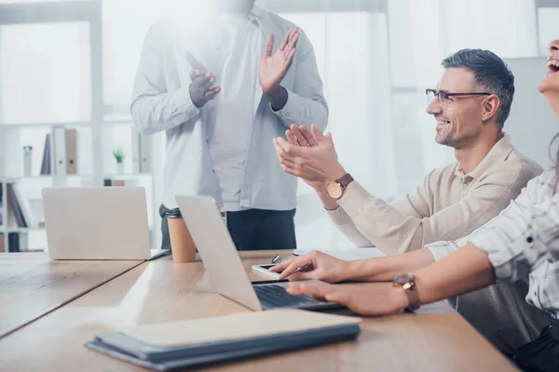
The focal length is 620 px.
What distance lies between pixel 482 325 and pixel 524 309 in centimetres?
10

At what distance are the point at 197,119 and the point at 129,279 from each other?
109cm

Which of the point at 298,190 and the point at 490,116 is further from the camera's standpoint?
the point at 298,190

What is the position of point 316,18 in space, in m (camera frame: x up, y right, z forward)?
(1.23, 0.27, 4.53)

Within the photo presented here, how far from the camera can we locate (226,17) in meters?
2.59

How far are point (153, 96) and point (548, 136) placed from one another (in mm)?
2410

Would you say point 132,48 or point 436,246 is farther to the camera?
point 132,48

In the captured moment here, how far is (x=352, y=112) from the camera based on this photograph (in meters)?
4.52

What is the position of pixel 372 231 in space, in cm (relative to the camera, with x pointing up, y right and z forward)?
(-11, 23, 152)

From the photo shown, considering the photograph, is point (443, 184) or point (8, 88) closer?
point (443, 184)

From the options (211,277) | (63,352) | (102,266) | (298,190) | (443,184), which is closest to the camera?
(63,352)

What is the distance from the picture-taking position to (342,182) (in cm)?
157

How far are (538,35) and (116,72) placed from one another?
3141 millimetres

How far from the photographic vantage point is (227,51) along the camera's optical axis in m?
2.55

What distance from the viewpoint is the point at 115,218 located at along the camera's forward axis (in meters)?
1.67

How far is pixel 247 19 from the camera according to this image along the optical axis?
102 inches

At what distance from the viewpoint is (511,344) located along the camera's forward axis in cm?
142

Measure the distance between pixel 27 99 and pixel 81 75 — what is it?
0.47m

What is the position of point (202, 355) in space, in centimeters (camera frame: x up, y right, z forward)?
(-19, -8, 67)

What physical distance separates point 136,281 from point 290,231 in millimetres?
1111

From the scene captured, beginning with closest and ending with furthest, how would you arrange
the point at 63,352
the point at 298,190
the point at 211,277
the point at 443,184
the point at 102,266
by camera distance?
the point at 63,352
the point at 211,277
the point at 102,266
the point at 443,184
the point at 298,190

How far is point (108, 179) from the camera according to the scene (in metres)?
4.49

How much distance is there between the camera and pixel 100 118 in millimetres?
4664
